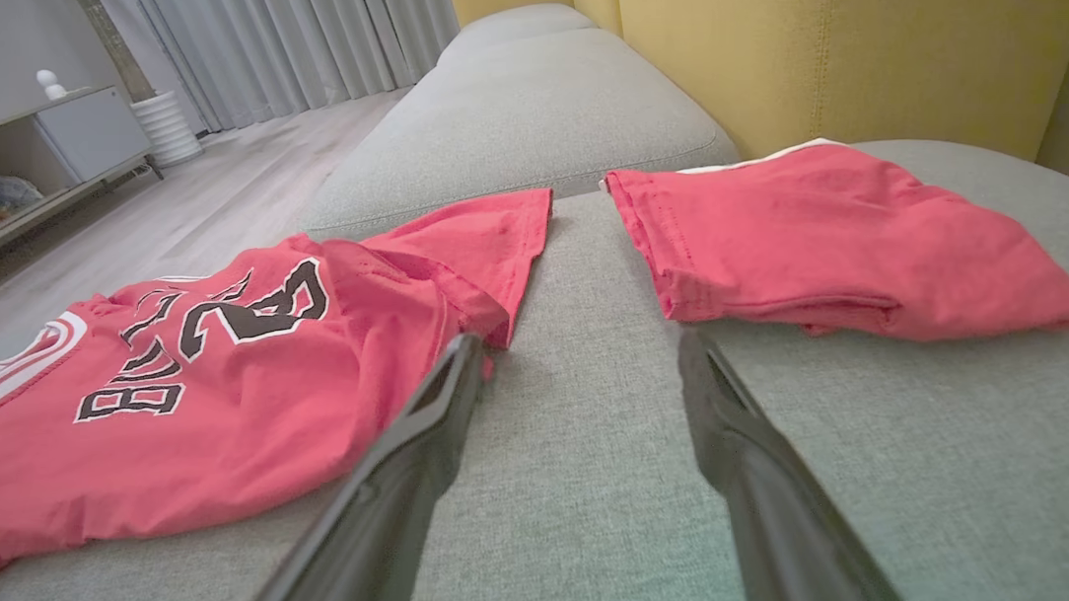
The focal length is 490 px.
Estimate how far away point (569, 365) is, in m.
0.213
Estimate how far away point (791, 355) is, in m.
0.198
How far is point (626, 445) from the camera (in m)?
0.176
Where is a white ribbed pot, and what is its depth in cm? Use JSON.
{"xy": [176, 147], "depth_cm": 265.1}
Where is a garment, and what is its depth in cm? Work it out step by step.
Position in the image: (807, 238)
Opposite edges: (625, 227), (1045, 251)
Span in the image = sqrt((1045 - 625)^2 + (251 - 227)^2) = 421 px
Actual span: about 17.6 cm
Depth = focal length * actual span / span in the image = 490 * 17.6 / 421 = 20.5 cm
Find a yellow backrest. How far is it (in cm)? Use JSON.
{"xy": [842, 26], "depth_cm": 45.3}
